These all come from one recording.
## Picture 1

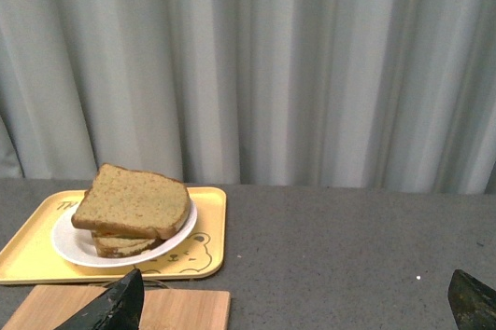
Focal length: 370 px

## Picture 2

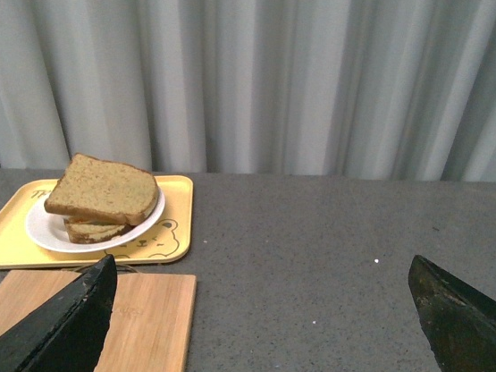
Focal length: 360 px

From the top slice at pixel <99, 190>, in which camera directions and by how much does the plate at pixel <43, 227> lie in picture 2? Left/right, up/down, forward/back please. Left 3in; down 2in; forward 0in
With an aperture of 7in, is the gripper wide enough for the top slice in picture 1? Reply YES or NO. YES
